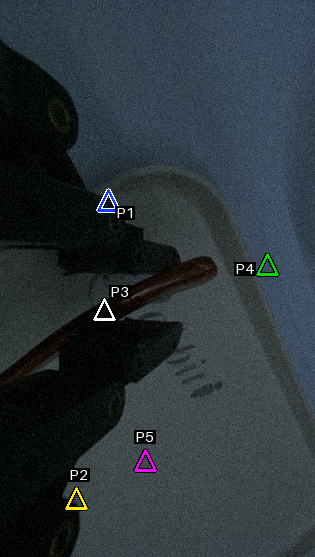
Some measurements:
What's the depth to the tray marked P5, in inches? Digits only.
7
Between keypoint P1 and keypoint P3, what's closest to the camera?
keypoint P1
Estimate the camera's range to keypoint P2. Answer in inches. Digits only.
6
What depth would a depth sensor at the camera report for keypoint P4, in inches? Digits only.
6
